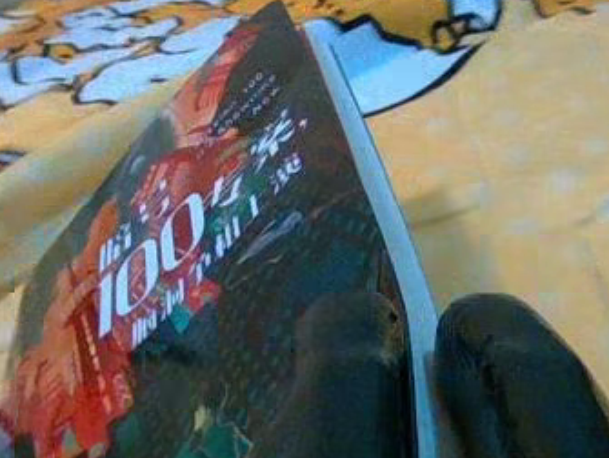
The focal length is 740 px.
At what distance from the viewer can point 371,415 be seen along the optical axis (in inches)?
2.68

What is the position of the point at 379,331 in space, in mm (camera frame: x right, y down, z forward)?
(8, 12, 83)

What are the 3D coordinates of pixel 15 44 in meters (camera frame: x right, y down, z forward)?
(-0.305, -0.195, 0.818)

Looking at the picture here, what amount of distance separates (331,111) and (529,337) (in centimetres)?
9.7

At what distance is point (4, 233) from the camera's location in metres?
0.295

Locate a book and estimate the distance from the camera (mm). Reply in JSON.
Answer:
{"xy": [184, 284], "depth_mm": 182}

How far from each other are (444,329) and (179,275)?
10.9 cm

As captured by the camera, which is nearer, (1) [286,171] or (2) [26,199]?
(1) [286,171]

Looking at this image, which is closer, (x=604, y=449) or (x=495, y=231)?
(x=604, y=449)

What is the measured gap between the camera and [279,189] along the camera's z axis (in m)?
0.166

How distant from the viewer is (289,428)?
0.070 m

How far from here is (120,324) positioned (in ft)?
0.659

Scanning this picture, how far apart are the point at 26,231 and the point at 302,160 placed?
0.172 meters

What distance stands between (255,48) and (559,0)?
1.133ft

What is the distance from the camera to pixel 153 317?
187 millimetres

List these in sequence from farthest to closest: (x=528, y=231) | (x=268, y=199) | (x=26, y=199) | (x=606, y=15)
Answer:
(x=606, y=15)
(x=26, y=199)
(x=528, y=231)
(x=268, y=199)

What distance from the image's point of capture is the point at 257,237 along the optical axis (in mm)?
163

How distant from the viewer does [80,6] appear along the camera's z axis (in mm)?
1065
